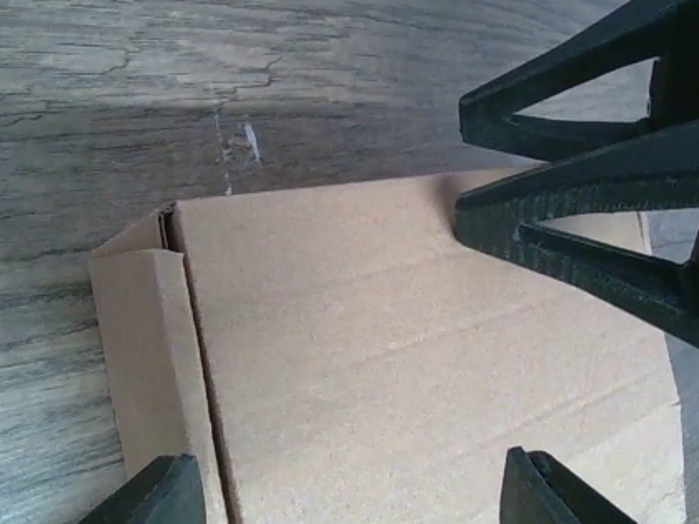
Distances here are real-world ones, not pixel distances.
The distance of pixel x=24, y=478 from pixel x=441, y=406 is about 0.102 m.
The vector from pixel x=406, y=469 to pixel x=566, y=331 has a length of 0.072 m.
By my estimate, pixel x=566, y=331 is 0.196 m from the camera.
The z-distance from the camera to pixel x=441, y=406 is 0.163 m.
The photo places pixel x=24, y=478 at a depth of 0.155 m.
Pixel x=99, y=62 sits 0.170 m from the camera.
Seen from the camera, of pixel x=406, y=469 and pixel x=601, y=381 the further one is pixel x=601, y=381.
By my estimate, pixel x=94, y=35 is 0.170 m from the camera.
